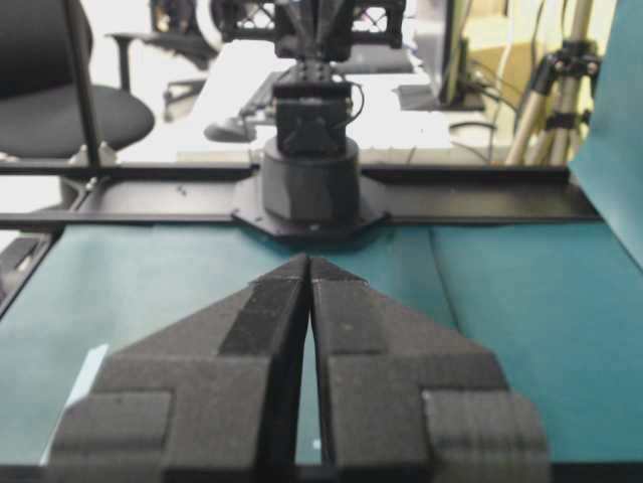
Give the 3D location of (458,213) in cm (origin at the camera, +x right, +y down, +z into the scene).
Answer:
(15.7, -4.2, 72.9)

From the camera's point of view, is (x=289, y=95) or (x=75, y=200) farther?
(x=75, y=200)

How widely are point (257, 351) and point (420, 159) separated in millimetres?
962

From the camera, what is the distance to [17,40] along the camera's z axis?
5.571ft

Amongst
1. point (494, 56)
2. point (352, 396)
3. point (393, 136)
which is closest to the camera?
point (352, 396)

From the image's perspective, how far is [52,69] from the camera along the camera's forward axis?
179.4 centimetres

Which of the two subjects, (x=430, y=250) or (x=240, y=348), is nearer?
(x=240, y=348)

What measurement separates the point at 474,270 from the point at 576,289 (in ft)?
0.304

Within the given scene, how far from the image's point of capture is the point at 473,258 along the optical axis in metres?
0.649

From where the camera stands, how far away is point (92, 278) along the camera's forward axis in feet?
2.025

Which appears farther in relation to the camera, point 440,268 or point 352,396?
point 440,268

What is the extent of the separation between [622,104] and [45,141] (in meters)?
1.256

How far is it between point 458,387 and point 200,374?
0.033 metres

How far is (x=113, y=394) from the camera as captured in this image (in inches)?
3.17

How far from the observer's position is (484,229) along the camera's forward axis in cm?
70.2

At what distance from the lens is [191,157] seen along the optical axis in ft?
3.294

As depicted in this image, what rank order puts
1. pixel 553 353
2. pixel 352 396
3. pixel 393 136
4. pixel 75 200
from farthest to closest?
pixel 393 136 > pixel 75 200 > pixel 553 353 > pixel 352 396

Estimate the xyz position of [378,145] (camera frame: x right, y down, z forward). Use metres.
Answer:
(0.098, -0.170, 1.051)

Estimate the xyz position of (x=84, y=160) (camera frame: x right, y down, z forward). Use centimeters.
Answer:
(-29.3, -11.4, 82.2)

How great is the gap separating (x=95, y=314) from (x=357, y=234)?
264mm

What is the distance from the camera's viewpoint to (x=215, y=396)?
80mm

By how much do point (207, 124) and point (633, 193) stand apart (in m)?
0.714

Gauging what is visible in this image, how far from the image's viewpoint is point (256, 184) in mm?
743
